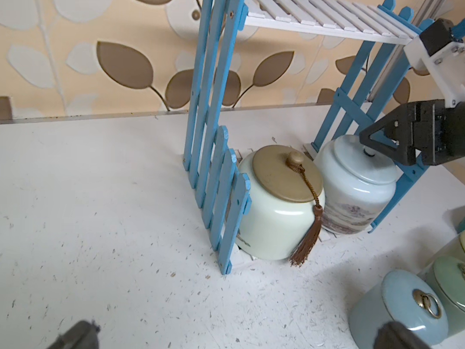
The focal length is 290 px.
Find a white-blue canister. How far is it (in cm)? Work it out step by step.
Position in the image: (401, 299)
Opposite edges: (349, 324), (439, 301)
Size in the image = √((439 - 349)² + (324 - 301)²) = 93 px
Physical size ≈ 10.9 cm
Distance from the camera = focal length × physical size / size in the image = 290 × 10.9 / 93 = 34.0 cm
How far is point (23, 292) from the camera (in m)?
0.316
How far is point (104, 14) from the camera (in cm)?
46.4
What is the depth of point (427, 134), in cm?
33.2
